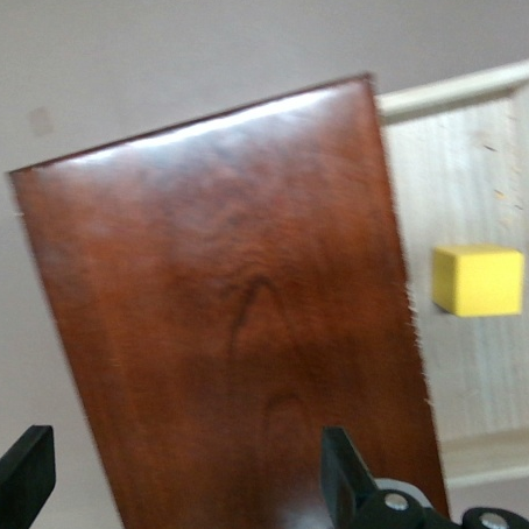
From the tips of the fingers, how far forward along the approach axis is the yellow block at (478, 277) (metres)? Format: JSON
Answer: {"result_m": 0.183}
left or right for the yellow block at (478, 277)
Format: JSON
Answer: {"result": "right"}
